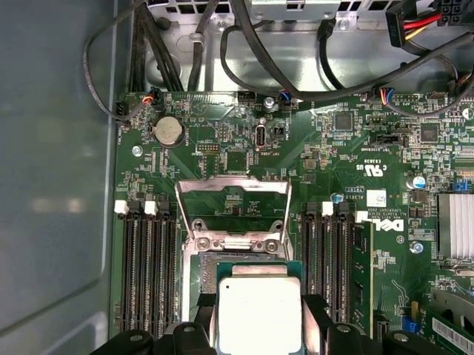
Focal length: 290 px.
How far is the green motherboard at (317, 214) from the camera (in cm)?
19.5
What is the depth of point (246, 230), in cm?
20.4
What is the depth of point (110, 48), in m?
0.205
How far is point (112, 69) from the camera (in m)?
0.209
